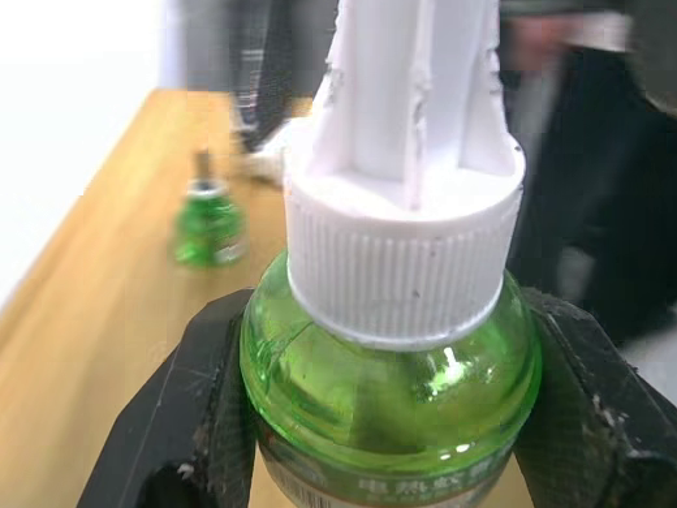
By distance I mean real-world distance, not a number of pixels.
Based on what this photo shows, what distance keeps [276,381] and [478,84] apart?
43mm

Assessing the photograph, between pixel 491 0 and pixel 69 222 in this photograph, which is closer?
pixel 491 0

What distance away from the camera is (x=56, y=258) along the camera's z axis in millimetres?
357

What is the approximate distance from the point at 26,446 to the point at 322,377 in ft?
0.80

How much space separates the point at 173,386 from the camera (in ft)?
0.21

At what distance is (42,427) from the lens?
249mm

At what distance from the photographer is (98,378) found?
0.905 feet

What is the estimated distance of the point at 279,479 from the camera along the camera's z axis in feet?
0.24

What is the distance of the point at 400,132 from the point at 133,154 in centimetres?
47.6

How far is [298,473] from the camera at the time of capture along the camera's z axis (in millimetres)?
67

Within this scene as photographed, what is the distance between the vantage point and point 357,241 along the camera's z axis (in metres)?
0.06

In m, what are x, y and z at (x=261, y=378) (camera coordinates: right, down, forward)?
(-0.010, 0.016, 0.067)

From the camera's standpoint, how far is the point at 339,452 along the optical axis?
64 millimetres

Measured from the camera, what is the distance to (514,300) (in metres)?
0.07

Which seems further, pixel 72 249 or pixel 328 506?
pixel 72 249

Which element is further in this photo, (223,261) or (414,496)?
(223,261)

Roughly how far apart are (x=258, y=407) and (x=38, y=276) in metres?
0.34

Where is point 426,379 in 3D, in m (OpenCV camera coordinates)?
(0.011, 0.015, 0.062)

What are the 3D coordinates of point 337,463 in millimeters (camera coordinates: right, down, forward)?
(0, 26, 64)

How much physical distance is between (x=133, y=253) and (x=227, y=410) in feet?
1.08
